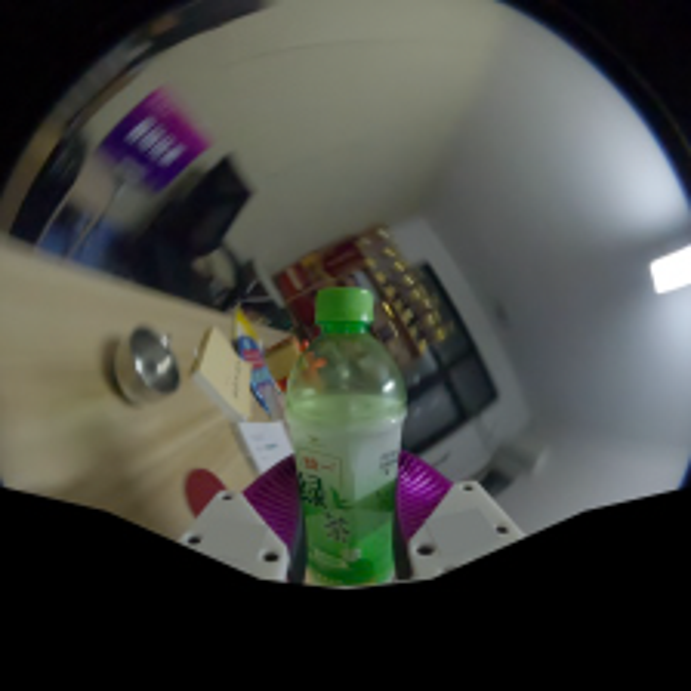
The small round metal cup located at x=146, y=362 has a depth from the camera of 24 centimetres.
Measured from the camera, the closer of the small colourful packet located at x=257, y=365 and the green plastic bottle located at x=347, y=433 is the green plastic bottle.
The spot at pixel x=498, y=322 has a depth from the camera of 328 centimetres.
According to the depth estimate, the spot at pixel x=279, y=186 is 174 centimetres from the camera.
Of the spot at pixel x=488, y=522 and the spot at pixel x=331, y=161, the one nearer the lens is the spot at pixel x=488, y=522.
